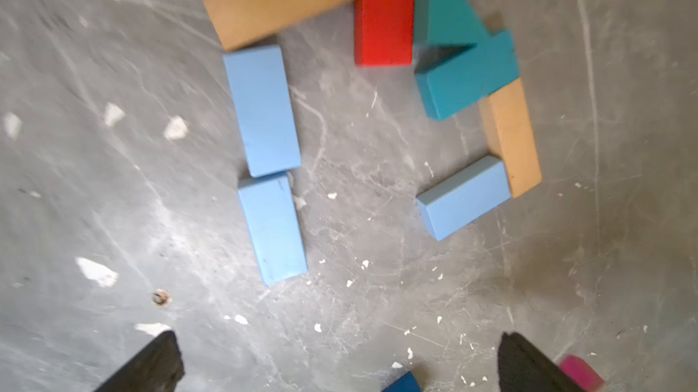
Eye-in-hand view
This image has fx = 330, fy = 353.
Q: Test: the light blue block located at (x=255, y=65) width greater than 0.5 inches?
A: yes
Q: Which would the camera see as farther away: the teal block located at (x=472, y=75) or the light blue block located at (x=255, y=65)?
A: the teal block
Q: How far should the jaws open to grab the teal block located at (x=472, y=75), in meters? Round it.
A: 0.03 meters
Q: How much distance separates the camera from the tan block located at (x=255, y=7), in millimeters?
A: 156 millimeters
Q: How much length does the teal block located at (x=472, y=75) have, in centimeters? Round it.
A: 6 centimeters
